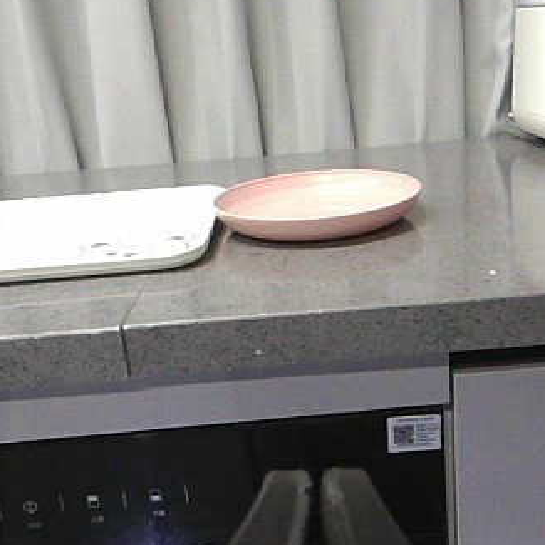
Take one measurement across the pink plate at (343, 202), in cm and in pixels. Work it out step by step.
Physical span: about 17.6 cm
Edges: (219, 215), (418, 195)
Span in pixels = sqrt((418 - 219)^2 + (215 - 195)^2) = 200 px
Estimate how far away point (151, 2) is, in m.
1.104
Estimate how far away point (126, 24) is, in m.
1.097
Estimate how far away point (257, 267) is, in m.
0.671
